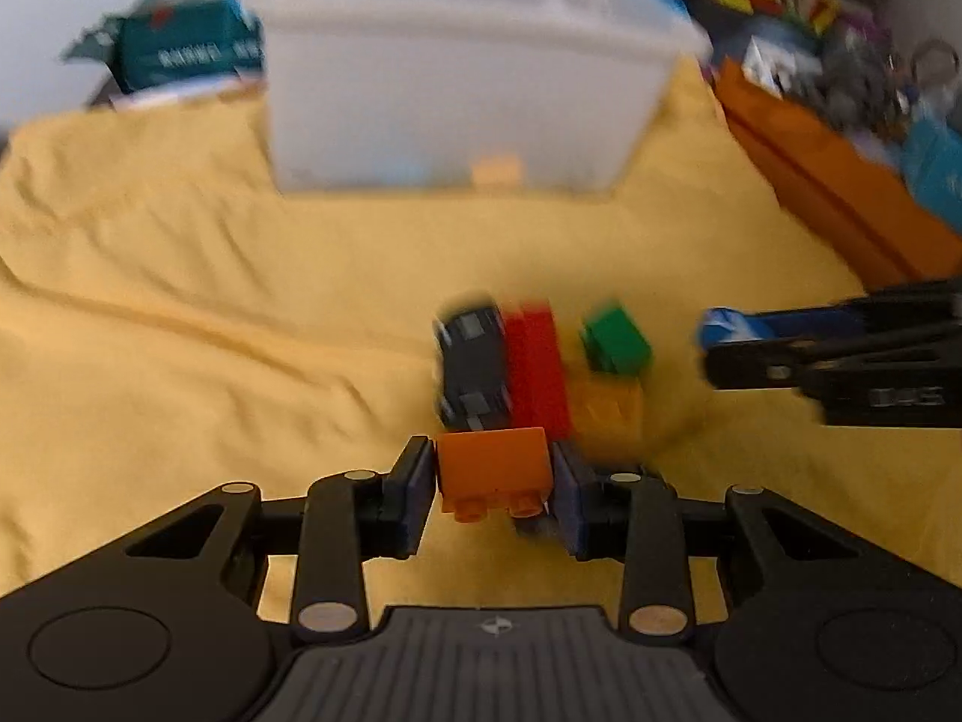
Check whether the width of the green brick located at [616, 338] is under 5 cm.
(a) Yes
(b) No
(a) Yes
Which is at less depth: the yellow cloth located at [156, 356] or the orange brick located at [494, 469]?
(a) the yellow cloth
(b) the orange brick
(b) the orange brick
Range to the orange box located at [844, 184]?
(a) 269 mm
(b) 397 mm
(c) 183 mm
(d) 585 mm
(b) 397 mm
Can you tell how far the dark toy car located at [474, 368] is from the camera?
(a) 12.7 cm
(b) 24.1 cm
(b) 24.1 cm
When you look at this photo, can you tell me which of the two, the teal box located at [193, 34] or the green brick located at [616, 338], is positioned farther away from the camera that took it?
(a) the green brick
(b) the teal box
(b) the teal box
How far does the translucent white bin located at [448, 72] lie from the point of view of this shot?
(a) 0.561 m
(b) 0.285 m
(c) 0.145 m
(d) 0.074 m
(b) 0.285 m
